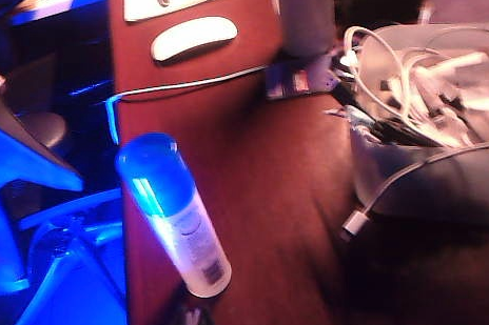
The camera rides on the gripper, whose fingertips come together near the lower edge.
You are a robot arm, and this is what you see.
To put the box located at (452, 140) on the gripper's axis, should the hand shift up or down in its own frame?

Down

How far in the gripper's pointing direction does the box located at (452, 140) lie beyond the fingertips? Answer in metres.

0.231 metres

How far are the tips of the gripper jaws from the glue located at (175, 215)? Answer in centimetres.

20.8 centimetres

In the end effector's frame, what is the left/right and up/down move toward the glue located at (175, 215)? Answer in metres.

Left 0.034 metres, then down 0.122 metres

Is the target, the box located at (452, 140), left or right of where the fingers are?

Right

